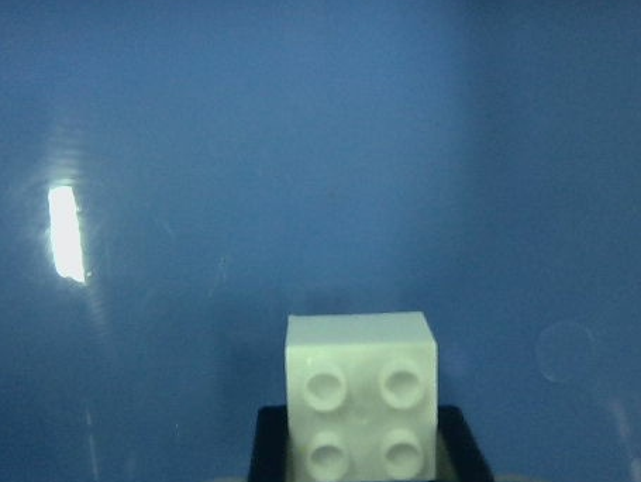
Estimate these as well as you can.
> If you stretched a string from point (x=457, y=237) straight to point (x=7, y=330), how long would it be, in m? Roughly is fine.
0.12 m
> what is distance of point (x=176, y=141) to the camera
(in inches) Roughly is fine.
6 in
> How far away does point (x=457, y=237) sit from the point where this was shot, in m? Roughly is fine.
0.17 m
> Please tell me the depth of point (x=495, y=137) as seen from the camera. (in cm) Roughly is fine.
17 cm
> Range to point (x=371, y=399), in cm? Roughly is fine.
15 cm
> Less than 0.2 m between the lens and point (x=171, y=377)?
Yes
